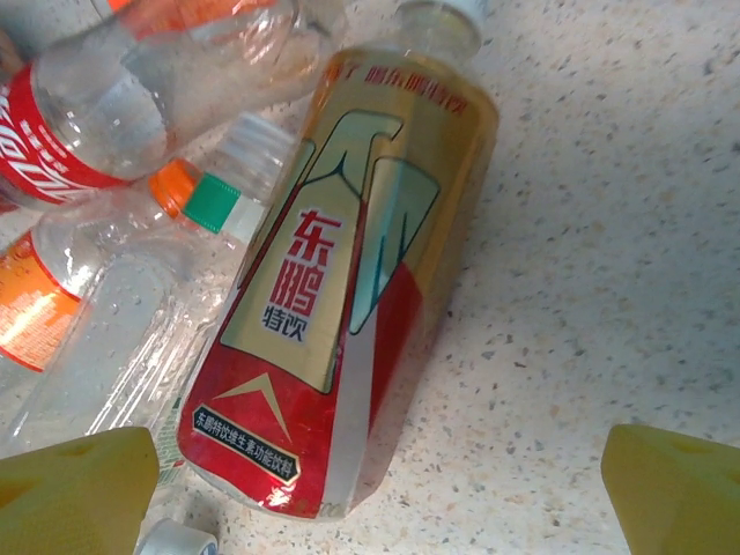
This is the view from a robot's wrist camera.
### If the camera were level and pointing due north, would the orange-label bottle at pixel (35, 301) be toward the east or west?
West.

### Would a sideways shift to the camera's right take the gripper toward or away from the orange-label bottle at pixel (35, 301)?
Away from.

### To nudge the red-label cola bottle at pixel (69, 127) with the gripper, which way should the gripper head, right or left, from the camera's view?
Left.

